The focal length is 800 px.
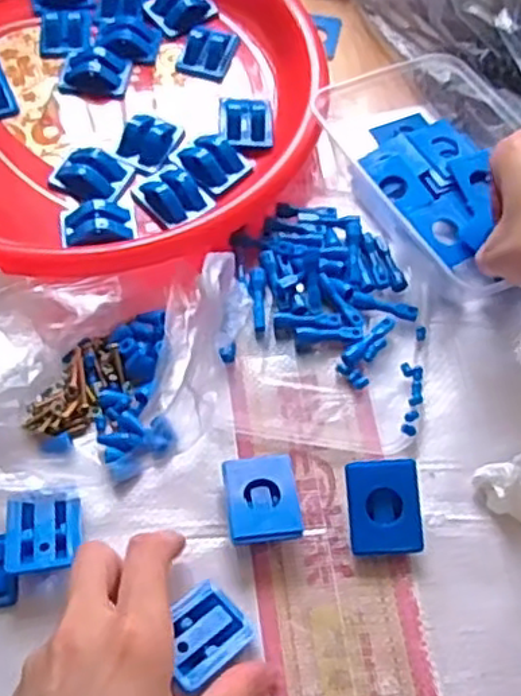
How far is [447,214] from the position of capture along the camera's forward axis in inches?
18.93

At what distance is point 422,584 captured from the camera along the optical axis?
37.7cm

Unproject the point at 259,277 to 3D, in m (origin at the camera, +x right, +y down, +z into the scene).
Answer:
(-0.001, -0.039, 0.450)

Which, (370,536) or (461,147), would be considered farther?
(461,147)

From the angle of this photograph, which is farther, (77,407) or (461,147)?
(461,147)

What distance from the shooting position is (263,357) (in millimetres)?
439

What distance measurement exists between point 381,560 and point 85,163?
28.6 centimetres

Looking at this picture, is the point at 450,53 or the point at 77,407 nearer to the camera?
the point at 77,407

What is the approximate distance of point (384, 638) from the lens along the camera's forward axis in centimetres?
36.3

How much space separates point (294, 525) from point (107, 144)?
0.273m

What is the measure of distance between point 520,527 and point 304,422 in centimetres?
11.8

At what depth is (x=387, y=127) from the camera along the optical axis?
1.705 feet

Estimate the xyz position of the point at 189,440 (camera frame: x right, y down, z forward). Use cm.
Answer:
(-3.6, 4.7, 39.9)

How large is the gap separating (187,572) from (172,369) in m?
0.105

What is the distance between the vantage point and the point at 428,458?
1.349 ft

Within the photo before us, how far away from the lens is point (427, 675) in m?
0.354

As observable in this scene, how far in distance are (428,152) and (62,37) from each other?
0.258 m

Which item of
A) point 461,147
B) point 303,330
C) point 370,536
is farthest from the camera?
point 461,147

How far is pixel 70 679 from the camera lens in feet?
0.921

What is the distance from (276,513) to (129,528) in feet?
0.239

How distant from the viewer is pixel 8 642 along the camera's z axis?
1.158 feet

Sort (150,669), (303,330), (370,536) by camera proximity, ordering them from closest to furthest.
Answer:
(150,669)
(370,536)
(303,330)

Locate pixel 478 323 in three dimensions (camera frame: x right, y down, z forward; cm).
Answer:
(12.3, -1.3, 45.2)
